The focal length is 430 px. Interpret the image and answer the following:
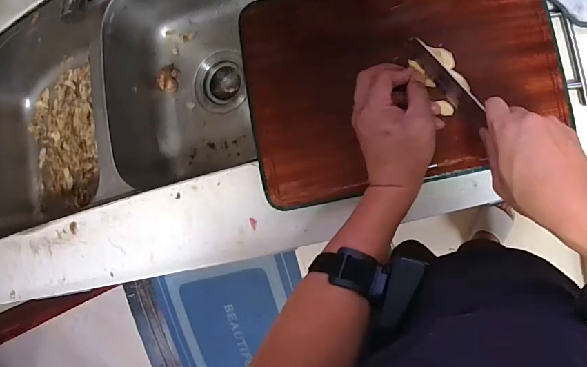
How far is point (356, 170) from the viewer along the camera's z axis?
47.1cm

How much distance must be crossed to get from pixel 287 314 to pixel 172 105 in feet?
1.638

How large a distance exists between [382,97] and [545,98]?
0.201 m

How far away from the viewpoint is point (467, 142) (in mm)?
444

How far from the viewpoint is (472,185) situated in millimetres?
457

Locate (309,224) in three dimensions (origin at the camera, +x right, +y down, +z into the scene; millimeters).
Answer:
(19, 49, 509)

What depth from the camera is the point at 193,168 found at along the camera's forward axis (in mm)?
722

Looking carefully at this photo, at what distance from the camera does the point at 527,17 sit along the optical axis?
0.417 meters

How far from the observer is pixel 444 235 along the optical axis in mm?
1178

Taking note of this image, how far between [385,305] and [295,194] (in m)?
0.173

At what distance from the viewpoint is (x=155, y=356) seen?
150.8 cm

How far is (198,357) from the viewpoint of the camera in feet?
4.760

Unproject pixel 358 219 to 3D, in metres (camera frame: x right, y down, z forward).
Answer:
(0.061, 0.034, 0.396)

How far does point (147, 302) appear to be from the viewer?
59.35 inches

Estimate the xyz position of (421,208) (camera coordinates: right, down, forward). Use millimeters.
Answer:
(150, 29, 484)

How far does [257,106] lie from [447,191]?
245 millimetres

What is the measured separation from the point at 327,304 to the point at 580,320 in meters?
0.224
